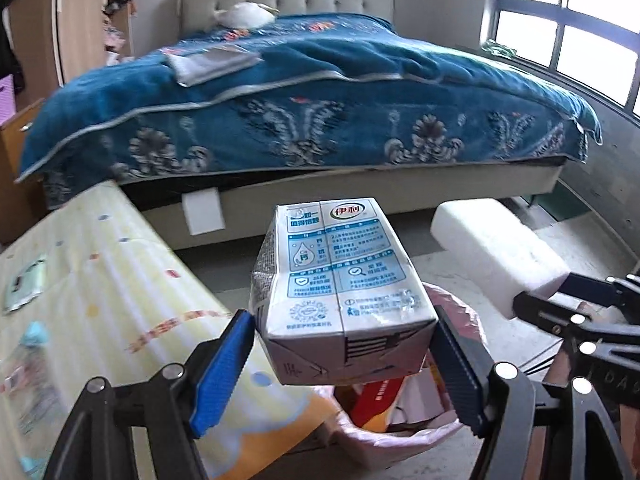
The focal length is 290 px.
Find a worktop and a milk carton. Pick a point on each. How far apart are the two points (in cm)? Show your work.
Worktop: at (119, 300), depth ≈ 20.7 cm
Milk carton: at (337, 286), depth ≈ 12.2 cm
Offset in the image plane ≈ 20.6 cm
Depth offset = 20.7 − 12.2 = 8.5 cm
Total distance = √(offset in the image plane² + depth offset²) = √(20.6² + 8.5²) = 22.3 cm
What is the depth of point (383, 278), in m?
0.124
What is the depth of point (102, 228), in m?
0.280
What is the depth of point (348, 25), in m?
1.614
